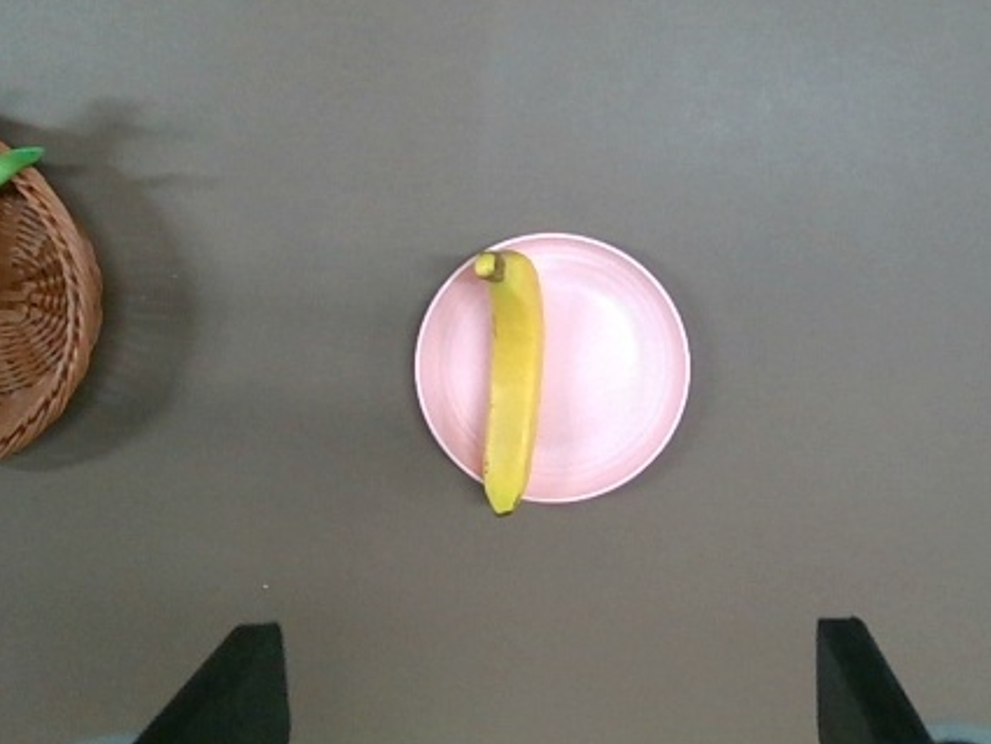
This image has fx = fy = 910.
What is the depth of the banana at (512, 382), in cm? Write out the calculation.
Real size ≈ 18.0 cm
Edges: (507, 250), (518, 502)
Size in the image = √((518 - 507)² + (502 - 250)²) = 252 px
Distance from the camera = focal length · real size / size in the image = 910 · 18.0 / 252 = 65.0 cm
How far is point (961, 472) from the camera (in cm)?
69.1
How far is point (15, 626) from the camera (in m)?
0.692
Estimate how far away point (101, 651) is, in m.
0.696
